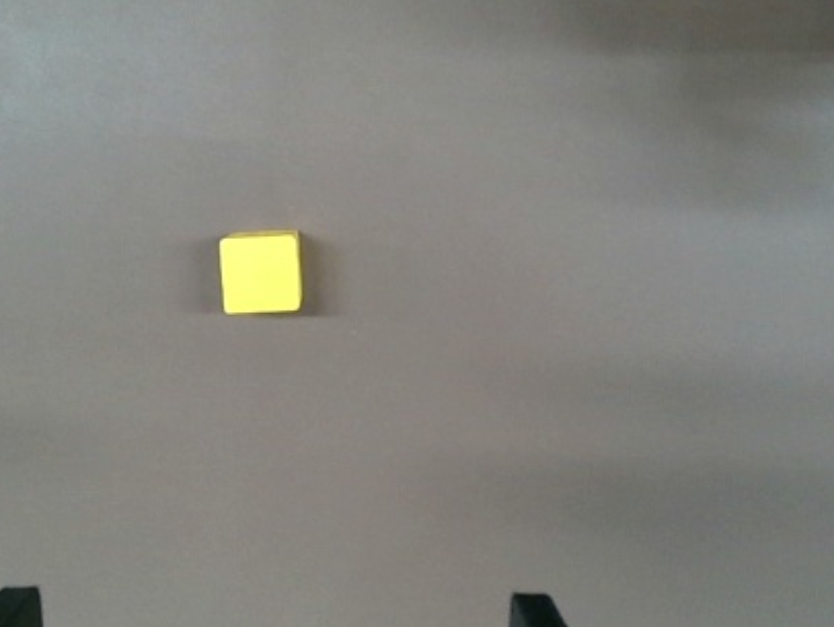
Input: is the yellow block thinner than 7 cm across
A) No
B) Yes
Output: B
